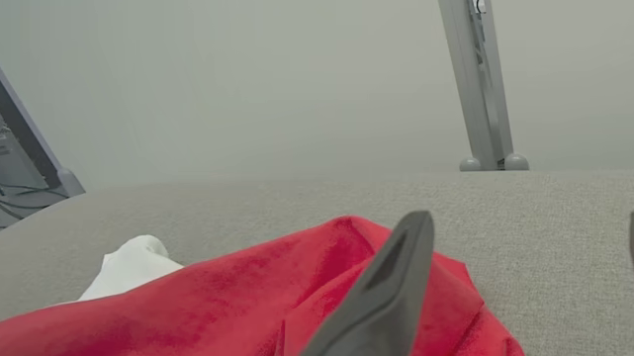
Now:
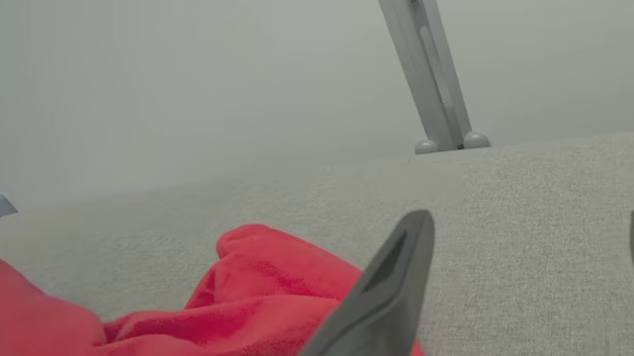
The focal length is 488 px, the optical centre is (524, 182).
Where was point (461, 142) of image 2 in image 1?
[502, 163]
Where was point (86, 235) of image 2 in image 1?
[187, 215]
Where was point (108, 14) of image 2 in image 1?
[199, 19]
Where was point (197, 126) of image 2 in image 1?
[263, 125]
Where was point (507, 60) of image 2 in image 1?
[553, 92]
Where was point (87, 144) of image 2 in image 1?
[159, 132]
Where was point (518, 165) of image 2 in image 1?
[567, 189]
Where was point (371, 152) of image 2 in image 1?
[418, 163]
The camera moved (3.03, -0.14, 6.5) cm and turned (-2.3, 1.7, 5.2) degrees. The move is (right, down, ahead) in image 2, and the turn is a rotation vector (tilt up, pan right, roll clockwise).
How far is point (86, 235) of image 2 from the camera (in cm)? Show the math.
Match in image 1: (187, 215)
Lens distortion: too large to triangulate
Depth ≈ 42.1 cm
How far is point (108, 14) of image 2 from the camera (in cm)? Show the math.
Match in image 1: (199, 19)
Lens distortion: too large to triangulate
Depth ≈ 69.9 cm
